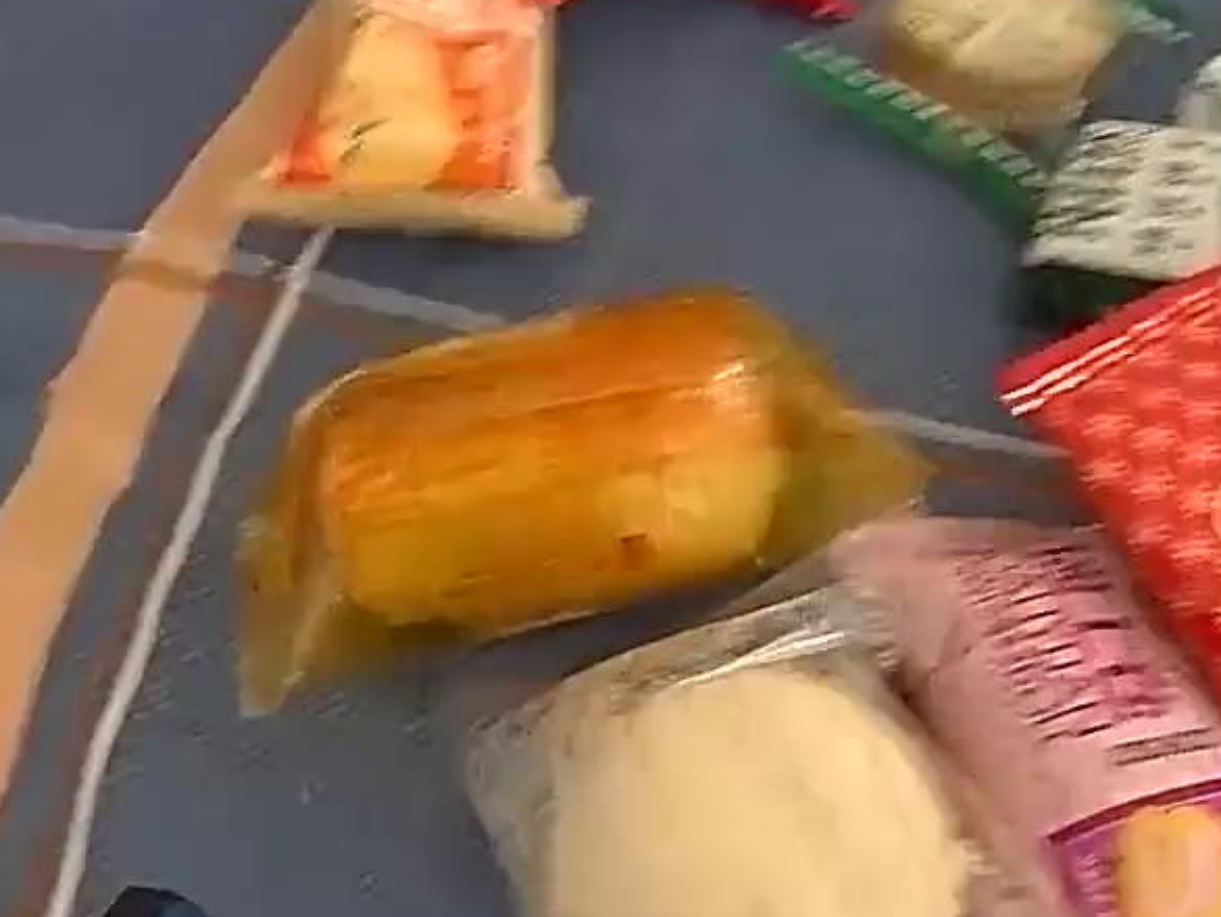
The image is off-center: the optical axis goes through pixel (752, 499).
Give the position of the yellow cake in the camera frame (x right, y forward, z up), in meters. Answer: [-0.029, 0.184, 0.011]
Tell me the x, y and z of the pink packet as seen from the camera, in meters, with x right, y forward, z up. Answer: [0.053, 0.164, -0.041]
